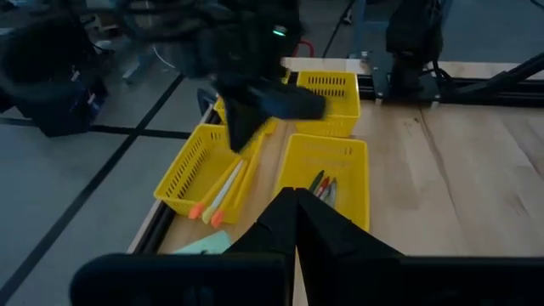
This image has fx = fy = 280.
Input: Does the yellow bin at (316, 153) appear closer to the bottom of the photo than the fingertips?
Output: no
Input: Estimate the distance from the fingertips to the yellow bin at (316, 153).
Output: 12.7 inches
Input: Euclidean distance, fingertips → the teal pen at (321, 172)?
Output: 12.6 inches
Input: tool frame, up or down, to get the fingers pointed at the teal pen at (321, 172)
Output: down
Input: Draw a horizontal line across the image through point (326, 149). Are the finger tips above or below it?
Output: below
